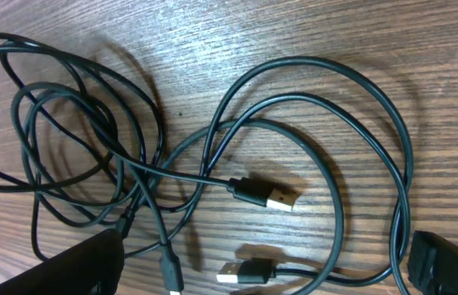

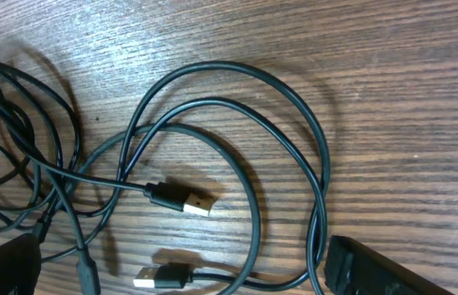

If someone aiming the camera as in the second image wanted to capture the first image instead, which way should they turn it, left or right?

left

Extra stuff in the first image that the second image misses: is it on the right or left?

left

